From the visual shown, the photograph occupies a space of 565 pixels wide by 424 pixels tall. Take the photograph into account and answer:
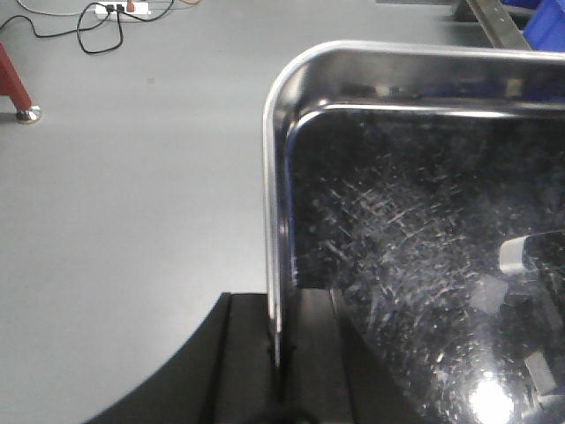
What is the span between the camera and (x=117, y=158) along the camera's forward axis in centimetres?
135.1

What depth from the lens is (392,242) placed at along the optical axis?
0.546 feet

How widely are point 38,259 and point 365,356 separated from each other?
1.319 metres

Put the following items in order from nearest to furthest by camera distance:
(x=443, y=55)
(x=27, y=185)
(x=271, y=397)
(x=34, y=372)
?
(x=271, y=397) < (x=443, y=55) < (x=34, y=372) < (x=27, y=185)

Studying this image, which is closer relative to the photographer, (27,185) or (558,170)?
(558,170)

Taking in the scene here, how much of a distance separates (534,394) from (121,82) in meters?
1.800

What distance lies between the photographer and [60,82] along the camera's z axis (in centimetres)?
172.2

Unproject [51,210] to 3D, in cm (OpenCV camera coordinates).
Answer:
(-66.4, 5.1, 132.0)

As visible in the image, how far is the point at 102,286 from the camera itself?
3.351ft

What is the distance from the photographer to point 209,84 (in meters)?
1.810

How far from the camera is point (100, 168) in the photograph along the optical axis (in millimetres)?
1415

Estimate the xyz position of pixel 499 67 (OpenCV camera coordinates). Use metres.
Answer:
(0.105, -0.059, 0.203)

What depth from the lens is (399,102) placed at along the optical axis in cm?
21.3

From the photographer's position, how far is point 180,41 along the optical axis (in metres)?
1.944

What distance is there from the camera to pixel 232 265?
1.302 meters

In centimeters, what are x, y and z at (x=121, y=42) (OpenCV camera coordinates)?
(-58.5, -58.5, 169.7)

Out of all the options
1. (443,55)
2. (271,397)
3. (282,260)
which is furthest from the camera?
(443,55)

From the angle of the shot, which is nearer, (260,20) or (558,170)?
(558,170)

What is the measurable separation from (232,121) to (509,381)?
161.6 cm

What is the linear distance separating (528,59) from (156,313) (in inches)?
43.88

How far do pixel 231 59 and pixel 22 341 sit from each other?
1.354 metres

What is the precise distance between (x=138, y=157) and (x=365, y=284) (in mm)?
1398

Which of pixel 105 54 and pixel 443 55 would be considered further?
pixel 105 54
